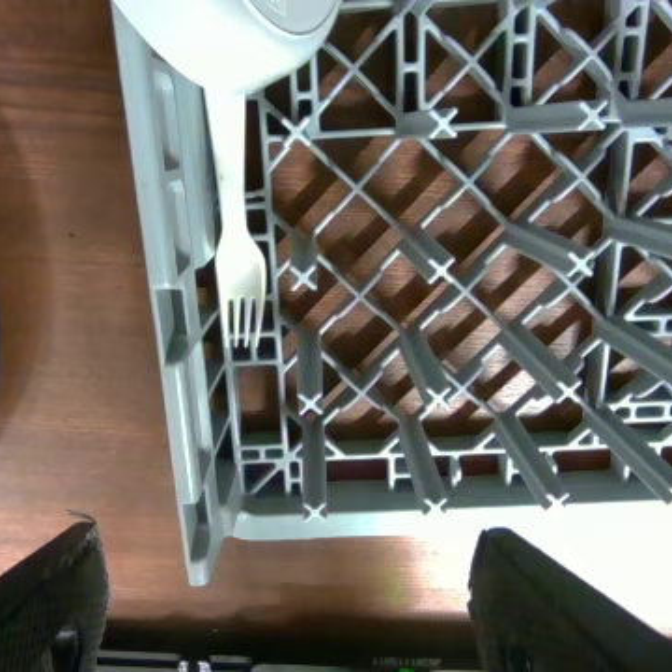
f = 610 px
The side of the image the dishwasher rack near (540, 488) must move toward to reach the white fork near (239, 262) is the left.
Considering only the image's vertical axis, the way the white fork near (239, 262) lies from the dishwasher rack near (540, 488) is up.
